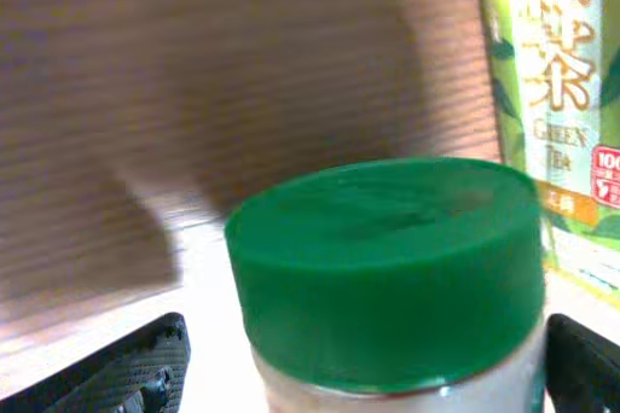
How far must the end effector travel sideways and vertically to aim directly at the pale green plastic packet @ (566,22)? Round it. 0.05 meters to the right, then 0.07 meters up
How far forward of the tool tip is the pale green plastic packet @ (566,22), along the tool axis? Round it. 0.03 meters
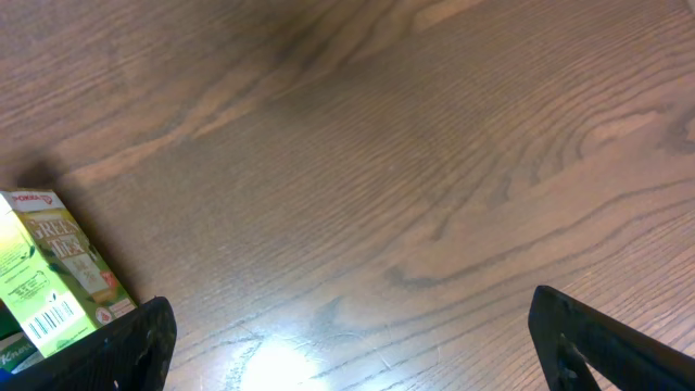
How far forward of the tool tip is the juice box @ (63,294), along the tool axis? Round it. 0.11 meters
